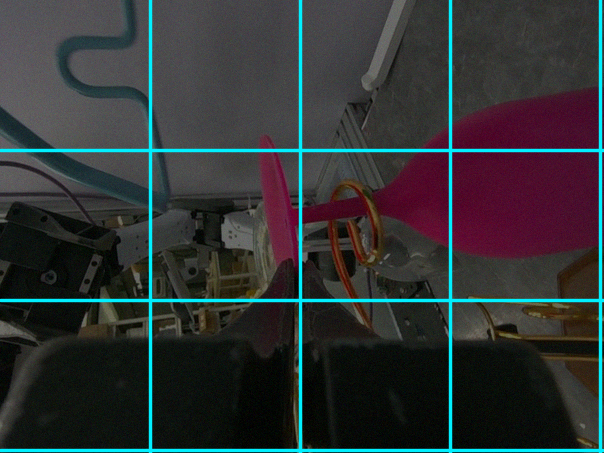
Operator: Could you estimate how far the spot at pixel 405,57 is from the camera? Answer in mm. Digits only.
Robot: 562
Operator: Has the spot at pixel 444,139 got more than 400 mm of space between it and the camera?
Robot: no
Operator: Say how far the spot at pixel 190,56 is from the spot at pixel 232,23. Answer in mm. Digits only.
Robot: 89
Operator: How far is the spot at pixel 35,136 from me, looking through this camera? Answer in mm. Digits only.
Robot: 151
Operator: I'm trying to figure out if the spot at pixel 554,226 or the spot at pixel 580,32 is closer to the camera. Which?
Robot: spot at pixel 554,226
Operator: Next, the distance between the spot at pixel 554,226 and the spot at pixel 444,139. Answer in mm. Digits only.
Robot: 59
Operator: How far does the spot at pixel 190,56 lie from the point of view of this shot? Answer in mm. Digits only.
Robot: 597
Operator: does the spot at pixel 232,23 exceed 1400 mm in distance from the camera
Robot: no
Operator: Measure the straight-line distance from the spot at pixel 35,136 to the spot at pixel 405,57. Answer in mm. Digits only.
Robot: 541
